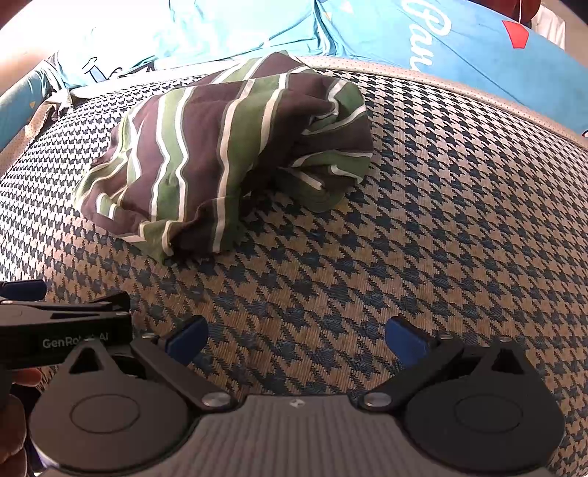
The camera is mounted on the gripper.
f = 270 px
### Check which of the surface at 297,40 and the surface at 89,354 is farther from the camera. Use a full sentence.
As for the surface at 297,40 and the surface at 89,354, the farther away is the surface at 297,40.

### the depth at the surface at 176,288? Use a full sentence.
The surface at 176,288 appears at a camera distance of 17.3 cm.

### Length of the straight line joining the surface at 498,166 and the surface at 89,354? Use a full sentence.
From the surface at 498,166 to the surface at 89,354 it is 36.0 cm.

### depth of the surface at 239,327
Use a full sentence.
Along the camera's viewing axis, the surface at 239,327 is 16.0 cm out.

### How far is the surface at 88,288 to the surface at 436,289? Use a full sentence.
The segment joining the surface at 88,288 and the surface at 436,289 has a length of 26.0 cm.

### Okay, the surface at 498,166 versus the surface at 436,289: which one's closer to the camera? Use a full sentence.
Of the surface at 498,166 and the surface at 436,289, the lower depth value goes to the surface at 436,289.

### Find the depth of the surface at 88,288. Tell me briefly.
The depth of the surface at 88,288 is 17.2 cm.

